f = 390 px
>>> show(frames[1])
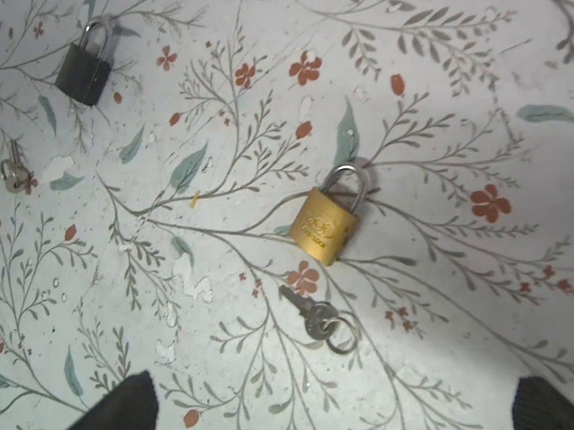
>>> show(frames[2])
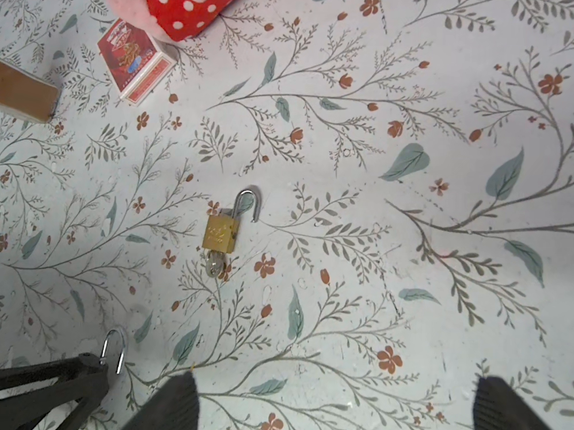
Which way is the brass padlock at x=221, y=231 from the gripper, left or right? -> left
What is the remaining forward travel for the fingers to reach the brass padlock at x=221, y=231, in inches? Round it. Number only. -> 7
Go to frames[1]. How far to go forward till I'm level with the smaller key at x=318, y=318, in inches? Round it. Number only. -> 3
